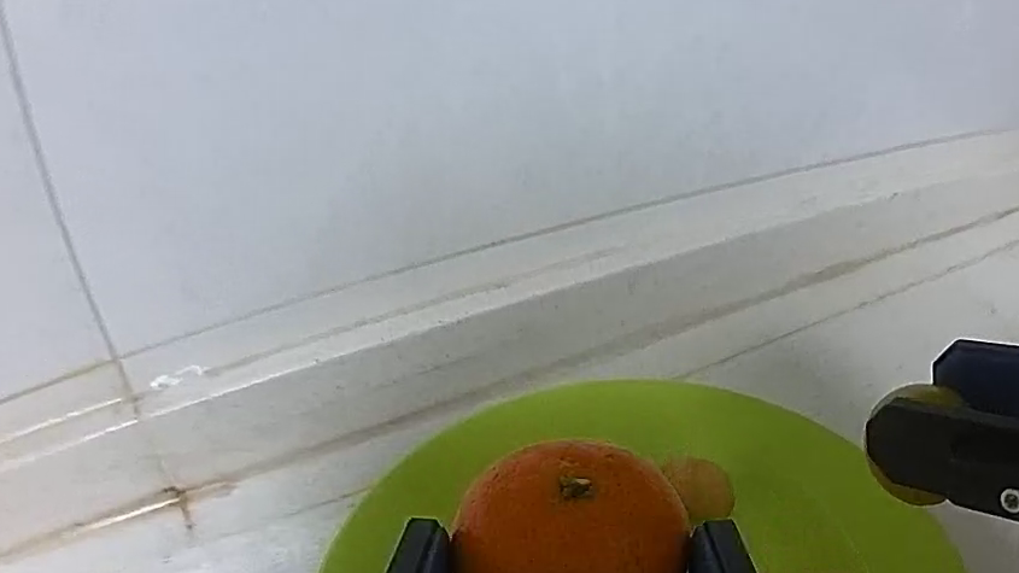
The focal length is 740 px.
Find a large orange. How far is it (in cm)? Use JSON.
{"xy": [567, 545], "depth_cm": 10.8}
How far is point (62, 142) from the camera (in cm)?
18.6
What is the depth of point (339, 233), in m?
0.259
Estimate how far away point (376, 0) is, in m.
0.214
